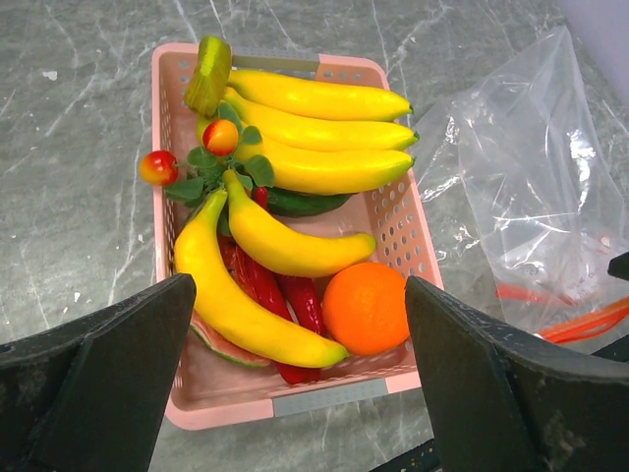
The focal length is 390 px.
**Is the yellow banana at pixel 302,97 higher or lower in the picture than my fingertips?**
higher

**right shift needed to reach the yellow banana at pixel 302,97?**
no

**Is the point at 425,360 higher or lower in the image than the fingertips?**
lower

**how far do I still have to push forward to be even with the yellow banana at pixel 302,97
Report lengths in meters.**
0.238 m

